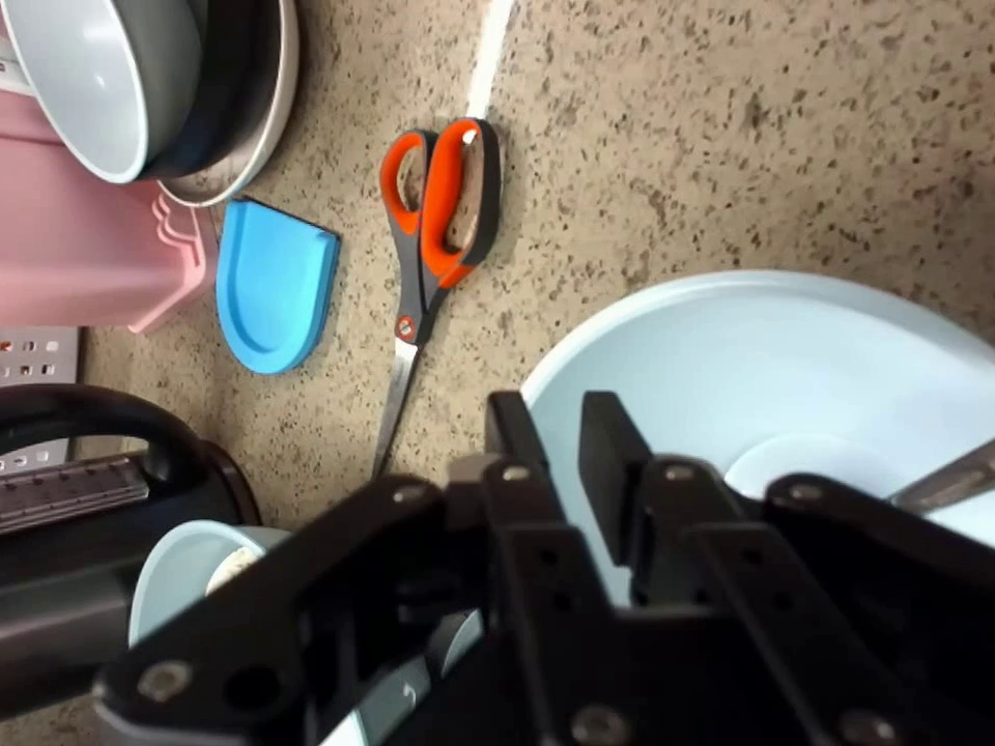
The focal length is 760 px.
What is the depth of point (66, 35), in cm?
46.6
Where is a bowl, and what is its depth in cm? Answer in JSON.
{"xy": [81, 63], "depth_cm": 47.1}
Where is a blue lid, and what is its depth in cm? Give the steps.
Position in the image: (279, 252)
Opposite edges: (254, 371), (286, 214)
Size in the image = √((286 - 254)² + (371 - 214)²) = 160 px
Physical size ≈ 10.2 cm
Depth = focal length · physical size / size in the image = 760 · 10.2 / 160 = 48.4 cm
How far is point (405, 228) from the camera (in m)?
0.390
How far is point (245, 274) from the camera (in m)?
0.506
